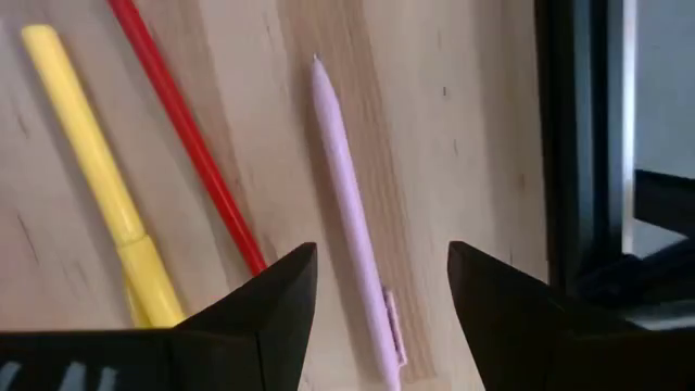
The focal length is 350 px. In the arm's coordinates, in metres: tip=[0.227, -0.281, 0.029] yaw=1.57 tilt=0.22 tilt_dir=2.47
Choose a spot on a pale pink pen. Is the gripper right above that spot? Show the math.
Pale pink pen: at (377, 298)
Where the gripper would land: (367, 223)
Gap right in the picture ≈ 0.005 m
Gap up in the picture ≈ -0.034 m
Picture right, in the arm's axes = (cos(yaw), sin(yaw)) = (cos(1.57), sin(1.57)) = (0.001, 1.000)
Picture up, in the arm's axes = (-sin(yaw), cos(yaw)) = (-1.000, 0.001)
Move = gap right * picture right + gap up * picture up = 0.005 * (0.001, 1.000) + (-0.034) * (-1.000, 0.001) = (0.034, 0.005) m
New position = tip + move = (0.227, -0.281) + (0.034, 0.005) = (0.261, -0.276) m
Distance to move = sqrt(0.034^2 + 0.005^2) = 0.034 m
Lined up (within 0.02 m)? 0.034 >= 0.02, so no
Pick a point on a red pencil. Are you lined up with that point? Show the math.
Red pencil: at (225, 199)
Where the gripper would land: (367, 223)
Gap right in the picture ≈ -0.055 m
Gap up in the picture ≈ 0.012 m
Picture right, in the arm's axes = (cos(yaw), sin(yaw)) = (cos(1.57), sin(1.57)) = (0.001, 1.000)
Picture up, in the arm's axes = (-sin(yaw), cos(yaw)) = (-1.000, 0.001)
Move = gap right * picture right + gap up * picture up = -0.055 * (0.001, 1.000) + 0.012 * (-1.000, 0.001) = (-0.012, -0.055) m
New position = tip + move = (0.227, -0.281) + (-0.012, -0.055) = (0.215, -0.336) m
Distance to move = sqrt((-0.012)^2 + (-0.055)^2) = 0.056 m
Lined up (within 0.02 m)? 0.056 >= 0.02, so no
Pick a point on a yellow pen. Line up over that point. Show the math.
Yellow pen: at (146, 273)
Where the gripper would land: (367, 223)
Gap right in the picture ≈ -0.085 m
Gap up in the picture ≈ -0.015 m
Picture right, in the arm's axes = (cos(yaw), sin(yaw)) = (cos(1.57), sin(1.57)) = (0.001, 1.000)
Picture up, in the arm's axes = (-sin(yaw), cos(yaw)) = (-1.000, 0.001)
Move = gap right * picture right + gap up * picture up = -0.085 * (0.001, 1.000) + (-0.015) * (-1.000, 0.001) = (0.015, -0.085) m
New position = tip + move = (0.227, -0.281) + (0.015, -0.085) = (0.242, -0.366) m
Distance to move = sqrt(0.015^2 + (-0.085)^2) = 0.086 m
Lined up to begin with (within 0.02 m)? 0.086 >= 0.02, so no
